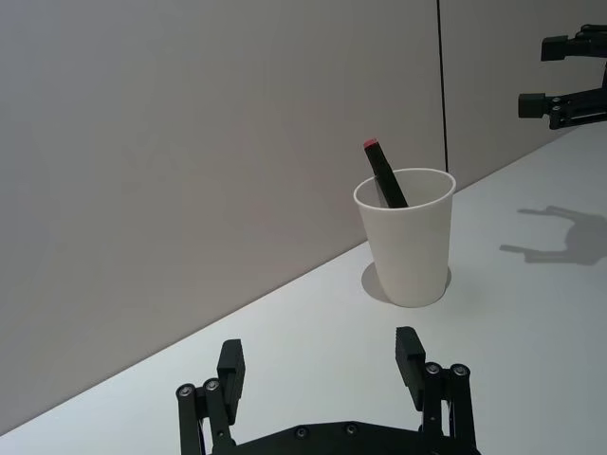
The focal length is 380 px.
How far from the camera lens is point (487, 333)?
1.009ft

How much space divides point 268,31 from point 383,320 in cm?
28.4

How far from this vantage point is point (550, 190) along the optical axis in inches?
19.43

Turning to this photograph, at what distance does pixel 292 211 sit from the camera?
0.41 m

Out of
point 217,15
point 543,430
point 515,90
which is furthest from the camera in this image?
point 515,90

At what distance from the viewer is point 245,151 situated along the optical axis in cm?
35.9

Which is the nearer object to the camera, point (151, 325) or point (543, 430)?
point (543, 430)

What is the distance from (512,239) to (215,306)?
0.33 meters

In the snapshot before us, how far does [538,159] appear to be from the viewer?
58.2 cm

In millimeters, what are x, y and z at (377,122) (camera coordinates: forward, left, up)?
(429, -83, 114)

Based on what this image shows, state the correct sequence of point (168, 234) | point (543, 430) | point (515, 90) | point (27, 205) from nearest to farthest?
point (543, 430) → point (27, 205) → point (168, 234) → point (515, 90)

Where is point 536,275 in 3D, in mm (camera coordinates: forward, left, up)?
(355, -222, -51)

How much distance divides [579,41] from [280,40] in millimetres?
258

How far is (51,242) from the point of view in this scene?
29.8 cm

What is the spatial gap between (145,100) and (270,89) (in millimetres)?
113

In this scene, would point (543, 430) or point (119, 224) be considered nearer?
point (543, 430)

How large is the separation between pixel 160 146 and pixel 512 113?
0.50 metres

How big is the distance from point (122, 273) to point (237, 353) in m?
0.21

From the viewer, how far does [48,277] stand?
304mm

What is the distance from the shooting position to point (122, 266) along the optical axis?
0.33m

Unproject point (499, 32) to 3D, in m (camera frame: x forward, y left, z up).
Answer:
(0.488, -0.256, 0.250)

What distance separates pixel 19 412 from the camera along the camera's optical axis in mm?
317

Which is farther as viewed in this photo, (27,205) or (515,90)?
(515,90)
